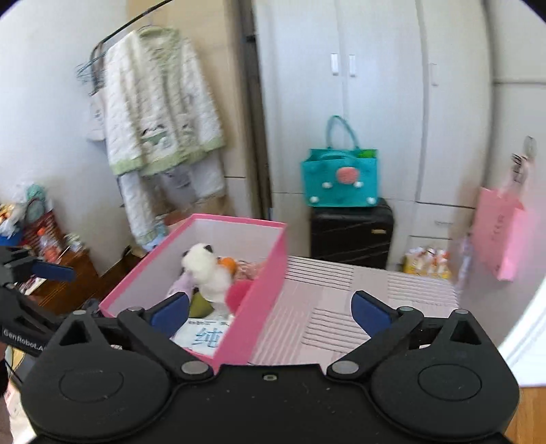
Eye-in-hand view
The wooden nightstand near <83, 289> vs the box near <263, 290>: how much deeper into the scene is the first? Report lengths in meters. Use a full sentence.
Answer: The distance from the camera to the wooden nightstand near <83, 289> exceeds that to the box near <263, 290> by 0.561 meters.
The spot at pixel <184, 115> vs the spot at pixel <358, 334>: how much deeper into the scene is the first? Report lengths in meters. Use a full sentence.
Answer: The distance from the camera to the spot at pixel <184, 115> exceeds that to the spot at pixel <358, 334> by 0.633 meters.
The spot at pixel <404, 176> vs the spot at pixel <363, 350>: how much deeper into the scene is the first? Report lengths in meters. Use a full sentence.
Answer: The distance from the camera to the spot at pixel <404, 176> exceeds that to the spot at pixel <363, 350> by 0.941 meters.
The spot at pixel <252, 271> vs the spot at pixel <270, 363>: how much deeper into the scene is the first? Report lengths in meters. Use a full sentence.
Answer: The distance from the camera to the spot at pixel <252, 271> exceeds that to the spot at pixel <270, 363> by 0.094 meters.
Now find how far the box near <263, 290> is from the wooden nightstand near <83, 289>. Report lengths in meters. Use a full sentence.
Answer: A straight line from the wooden nightstand near <83, 289> to the box near <263, 290> would be 1.030 meters long.
